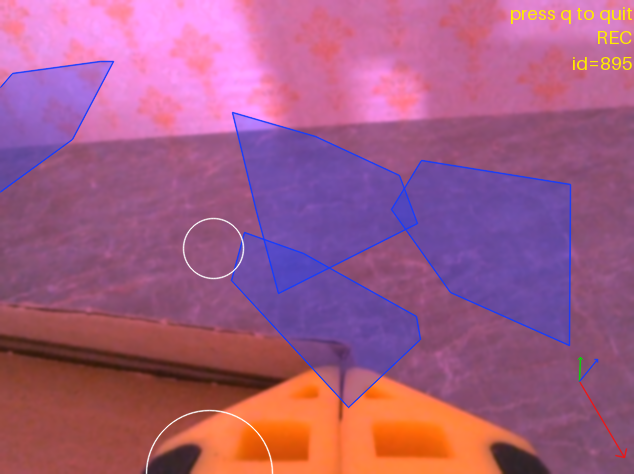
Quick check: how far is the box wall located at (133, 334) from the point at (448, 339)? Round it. The distance is about 20 centimetres.
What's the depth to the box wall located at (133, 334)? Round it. I'd estimate 12 centimetres.
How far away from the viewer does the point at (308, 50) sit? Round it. The depth is 47 centimetres.
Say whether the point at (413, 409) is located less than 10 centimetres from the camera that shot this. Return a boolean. True
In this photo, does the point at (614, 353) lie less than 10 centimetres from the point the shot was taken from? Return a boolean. False
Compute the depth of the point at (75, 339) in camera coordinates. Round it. Roughly 13 centimetres.
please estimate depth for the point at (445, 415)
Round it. The point at (445, 415) sits about 7 centimetres away.
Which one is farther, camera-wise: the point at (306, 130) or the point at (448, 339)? Looks like the point at (306, 130).
